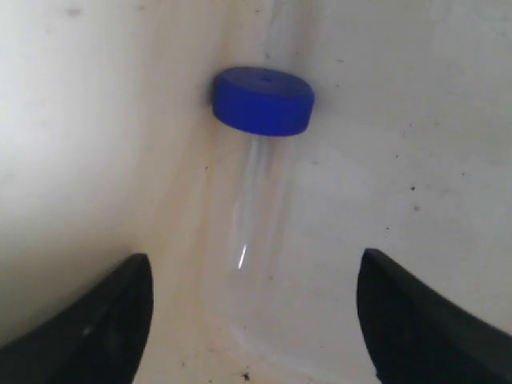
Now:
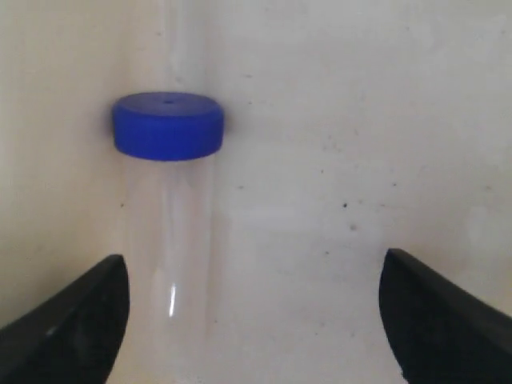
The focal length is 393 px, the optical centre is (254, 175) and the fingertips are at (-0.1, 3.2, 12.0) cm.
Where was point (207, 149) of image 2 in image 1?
[296, 128]
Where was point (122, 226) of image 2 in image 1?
[203, 187]
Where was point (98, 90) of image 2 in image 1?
[204, 61]
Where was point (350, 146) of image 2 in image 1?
[427, 136]
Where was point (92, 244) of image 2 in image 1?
[177, 200]
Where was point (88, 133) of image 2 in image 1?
[192, 100]
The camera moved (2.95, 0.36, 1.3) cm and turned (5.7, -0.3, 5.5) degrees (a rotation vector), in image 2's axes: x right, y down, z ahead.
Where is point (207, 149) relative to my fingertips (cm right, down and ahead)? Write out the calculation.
In image 1: (296, 128)
Lens distortion: small
With the camera's turn undone = (296, 128) rotated by (-5.7, 0.3, -5.5) degrees = (295, 163)
Disparity in x = 295 - 207 = 88 px
Pixels from centre = 295 - 254 = 41 px
Depth = (focal length * move right - pixels from centre * move ahead) / disparity = (393 * 2.95 - 41 * 1.3) / 88 = (1159.35 - 53.3) / 88 = 1106.05 / 88 = 12.6 cm
Right of the camera = (x - centre x) * depth / focal length = (207 - 254) * 12.6 / 393 = -1.5 cm
Down from the camera = (y - centre y) * depth / focal length = (149 - 175) * 12.6 / 393 = -0.8 cm
From the fingertips = (right, down, depth) - fingertips = (-1.5, -0.8, 12.6) - (-0.1, 3.2, 12.0) = (-1.4, -4.0, 0.6) cm
If I closed now, would that point be between the fingertips? no
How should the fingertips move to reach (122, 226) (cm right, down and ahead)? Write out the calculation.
In image 1: (203, 187)
Lens distortion: small
With the camera's turn undone = (203, 187) rotated by (-5.7, 0.3, -5.5) degrees = (208, 231)
Disparity in x = 208 - 122 = 86 px
Pixels from centre = 208 - 254 = -46 px
Depth = (focal length * move right - pixels from centre * move ahead) / disparity = (393 * 2.95 - (-46) * 1.3) / 86 = (1159.35 - (-59.8)) / 86 = 1219.15 / 86 = 14.2 cm
Right of the camera = (x - centre x) * depth / focal length = (122 - 254) * 14.2 / 393 = -4.8 cm
Down from the camera = (y - centre y) * depth / focal length = (226 - 175) * 14.2 / 393 = 1.8 cm
From the fingertips = (right, down, depth) - fingertips = (-4.8, 1.8, 14.2) - (-0.1, 3.2, 12.0) = (-4.7, -1.4, 2.2) cm
If I closed now, would that point be between the fingertips? no
